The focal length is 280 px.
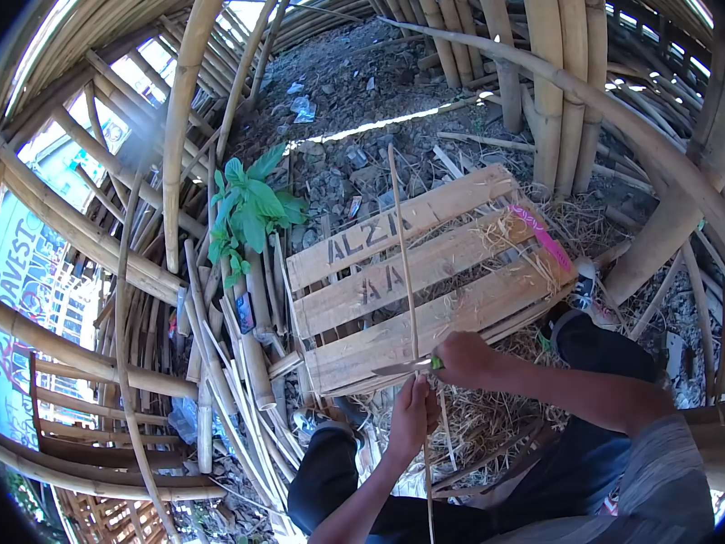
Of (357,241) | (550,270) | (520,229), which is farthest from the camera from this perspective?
(357,241)

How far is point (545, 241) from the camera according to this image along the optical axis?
475mm

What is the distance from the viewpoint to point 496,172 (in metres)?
0.588

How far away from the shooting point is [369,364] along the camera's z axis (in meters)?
0.526

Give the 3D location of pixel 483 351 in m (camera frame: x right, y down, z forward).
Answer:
(0.169, 0.112, 0.355)

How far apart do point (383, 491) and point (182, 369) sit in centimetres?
142.7

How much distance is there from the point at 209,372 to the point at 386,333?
2.945 ft

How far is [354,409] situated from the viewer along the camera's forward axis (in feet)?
2.742

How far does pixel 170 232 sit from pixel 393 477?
1111mm

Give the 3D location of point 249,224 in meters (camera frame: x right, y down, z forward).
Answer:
(-0.466, -0.193, 1.065)

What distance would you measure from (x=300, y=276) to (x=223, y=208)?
74.9cm

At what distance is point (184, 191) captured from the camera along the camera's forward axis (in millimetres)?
1634

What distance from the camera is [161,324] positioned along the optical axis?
1.328 meters

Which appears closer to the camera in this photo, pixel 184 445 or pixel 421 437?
pixel 421 437

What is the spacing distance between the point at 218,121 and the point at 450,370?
8.515 ft

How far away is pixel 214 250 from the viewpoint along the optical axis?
114.7cm

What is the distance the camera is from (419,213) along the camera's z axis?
615mm

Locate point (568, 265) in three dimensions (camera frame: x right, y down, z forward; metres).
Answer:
(0.408, -0.011, 0.443)

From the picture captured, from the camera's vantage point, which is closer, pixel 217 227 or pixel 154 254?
pixel 217 227

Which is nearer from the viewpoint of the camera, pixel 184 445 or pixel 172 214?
pixel 172 214

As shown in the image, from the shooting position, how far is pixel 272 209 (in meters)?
1.005

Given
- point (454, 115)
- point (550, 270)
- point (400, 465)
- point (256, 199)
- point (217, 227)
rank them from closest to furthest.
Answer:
point (400, 465)
point (550, 270)
point (256, 199)
point (217, 227)
point (454, 115)

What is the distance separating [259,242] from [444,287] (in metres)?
0.725
